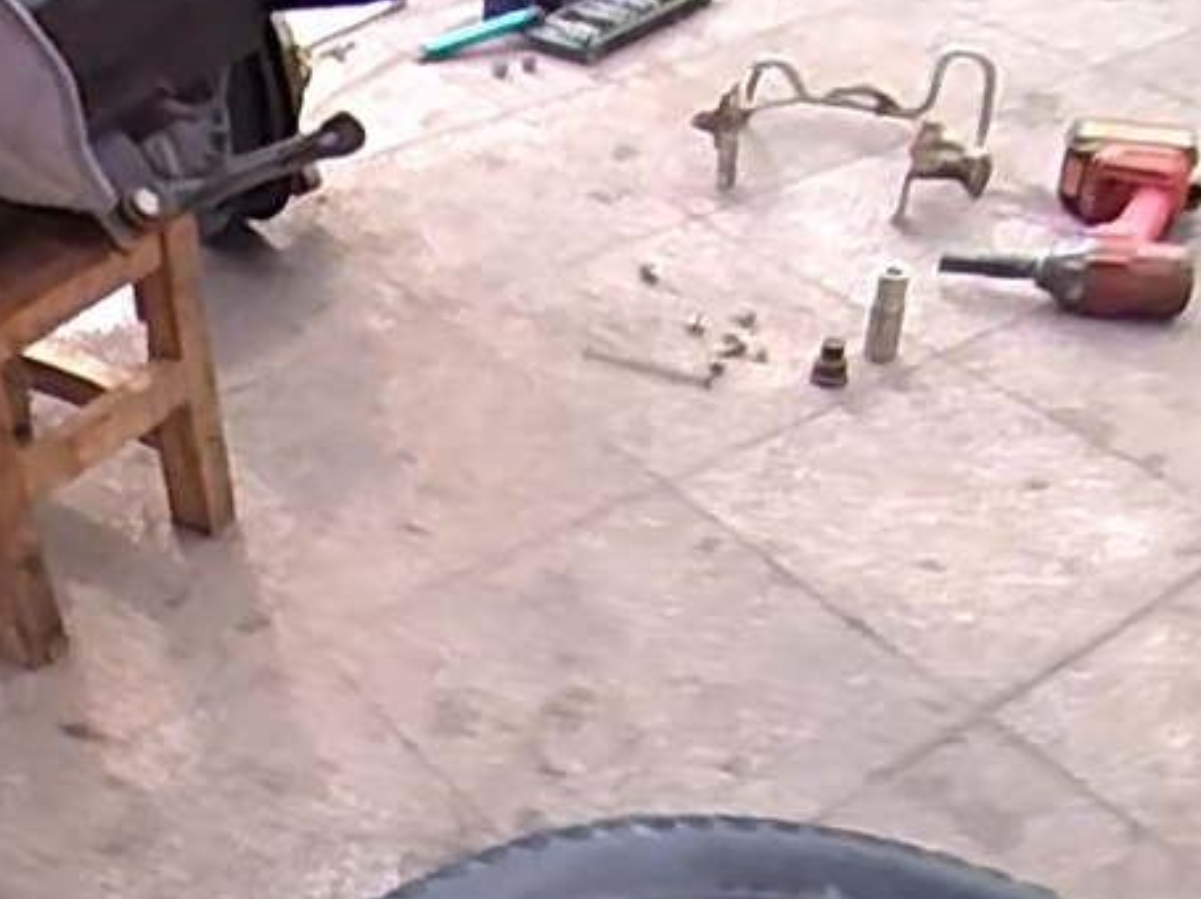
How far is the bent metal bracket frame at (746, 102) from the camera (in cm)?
155.4
